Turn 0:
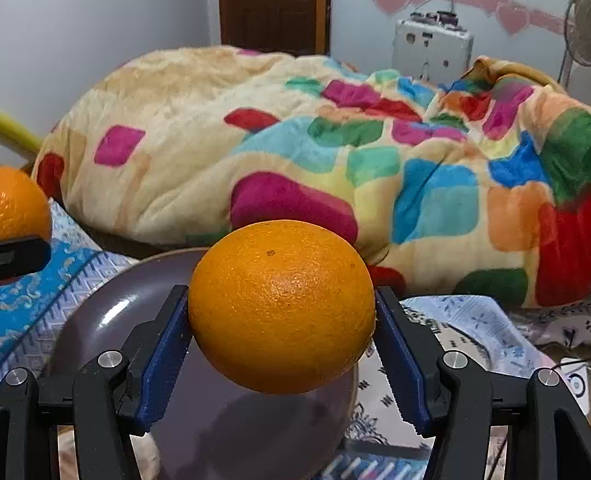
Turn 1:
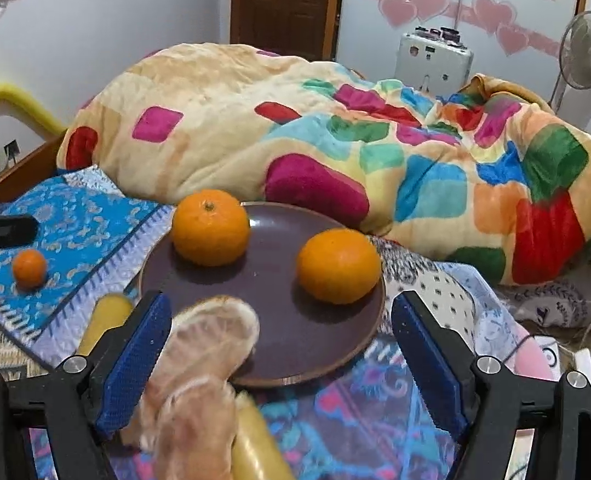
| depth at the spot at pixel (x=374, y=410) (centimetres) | 20.8 |
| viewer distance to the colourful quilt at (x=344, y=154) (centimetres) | 54.8 |
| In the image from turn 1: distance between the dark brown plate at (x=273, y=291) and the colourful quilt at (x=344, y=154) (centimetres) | 34.2 |
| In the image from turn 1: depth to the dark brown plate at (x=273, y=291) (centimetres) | 27.7 |
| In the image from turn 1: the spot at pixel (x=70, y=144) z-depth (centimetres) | 62.6 |
